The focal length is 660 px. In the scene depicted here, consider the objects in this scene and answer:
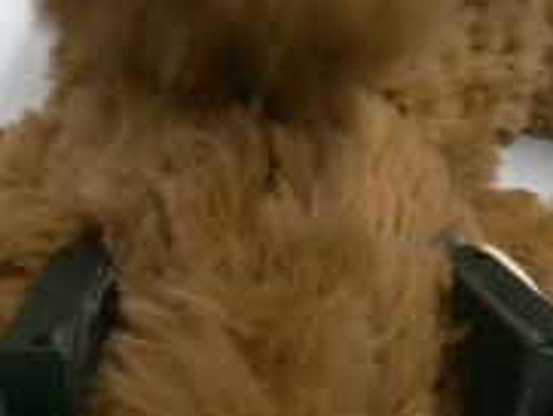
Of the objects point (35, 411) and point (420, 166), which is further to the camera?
point (420, 166)

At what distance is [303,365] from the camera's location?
0.262ft

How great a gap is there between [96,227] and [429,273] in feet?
0.159

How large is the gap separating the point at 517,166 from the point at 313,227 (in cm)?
17.9

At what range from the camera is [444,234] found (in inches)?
3.90

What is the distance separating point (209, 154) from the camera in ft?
0.311

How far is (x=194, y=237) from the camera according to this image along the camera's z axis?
88mm

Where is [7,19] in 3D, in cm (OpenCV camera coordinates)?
(-11.3, -7.9, 27.0)

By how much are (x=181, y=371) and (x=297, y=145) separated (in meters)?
0.037

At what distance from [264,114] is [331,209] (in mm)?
20

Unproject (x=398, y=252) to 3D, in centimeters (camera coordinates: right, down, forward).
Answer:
(1.6, 0.6, 9.2)

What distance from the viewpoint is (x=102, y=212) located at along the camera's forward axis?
95 mm

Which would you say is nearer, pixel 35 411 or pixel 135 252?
pixel 35 411

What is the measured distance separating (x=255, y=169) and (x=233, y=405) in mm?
34

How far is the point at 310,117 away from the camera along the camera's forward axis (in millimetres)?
102

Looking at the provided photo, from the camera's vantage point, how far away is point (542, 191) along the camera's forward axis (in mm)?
244

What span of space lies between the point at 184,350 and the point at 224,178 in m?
0.026

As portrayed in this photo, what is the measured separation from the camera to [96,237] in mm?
97

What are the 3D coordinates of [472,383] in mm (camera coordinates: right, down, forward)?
(24, 22, 86)

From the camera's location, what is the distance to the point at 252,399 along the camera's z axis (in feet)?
0.250
